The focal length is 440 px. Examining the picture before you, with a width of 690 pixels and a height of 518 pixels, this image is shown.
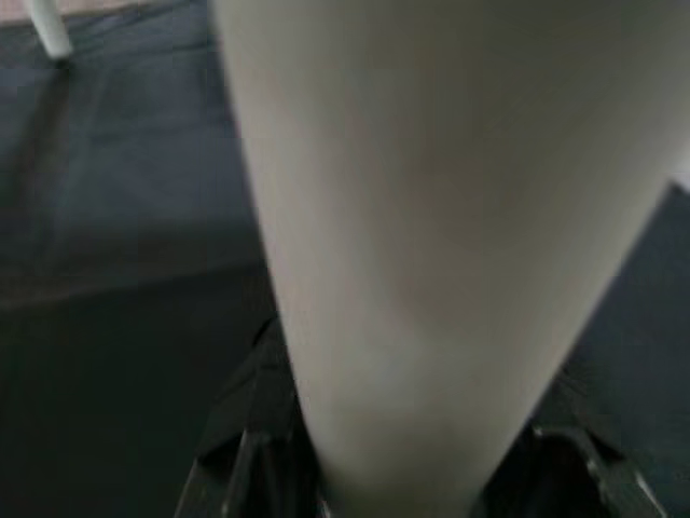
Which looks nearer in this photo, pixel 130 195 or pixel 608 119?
pixel 608 119

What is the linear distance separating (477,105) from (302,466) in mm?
53

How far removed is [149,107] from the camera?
44.3cm

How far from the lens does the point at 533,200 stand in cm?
4.2

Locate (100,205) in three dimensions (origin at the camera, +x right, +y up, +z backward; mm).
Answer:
(-189, 38, -340)

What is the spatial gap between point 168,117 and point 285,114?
0.436m

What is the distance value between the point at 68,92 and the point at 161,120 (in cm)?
13.4

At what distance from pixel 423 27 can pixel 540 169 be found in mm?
17

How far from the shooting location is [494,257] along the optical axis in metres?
0.046

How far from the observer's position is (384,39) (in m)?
0.036

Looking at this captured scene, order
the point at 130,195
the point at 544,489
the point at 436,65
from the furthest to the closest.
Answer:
the point at 130,195 > the point at 544,489 > the point at 436,65

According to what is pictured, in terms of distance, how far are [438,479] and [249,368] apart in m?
0.033

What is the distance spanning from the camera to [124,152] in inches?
15.34

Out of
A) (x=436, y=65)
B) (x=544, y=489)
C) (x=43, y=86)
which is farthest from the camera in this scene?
(x=43, y=86)

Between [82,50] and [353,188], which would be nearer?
[353,188]

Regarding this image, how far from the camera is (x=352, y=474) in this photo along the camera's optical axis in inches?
2.42

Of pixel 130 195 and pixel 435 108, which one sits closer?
pixel 435 108

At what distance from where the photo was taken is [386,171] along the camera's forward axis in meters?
0.042

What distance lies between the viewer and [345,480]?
6.3cm

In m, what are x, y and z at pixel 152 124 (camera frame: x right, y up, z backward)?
(-0.184, 0.126, -0.420)

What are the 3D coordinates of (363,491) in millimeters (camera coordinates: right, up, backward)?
(3, -34, -62)

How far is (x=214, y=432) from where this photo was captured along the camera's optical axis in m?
0.061

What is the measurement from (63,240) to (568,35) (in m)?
0.356
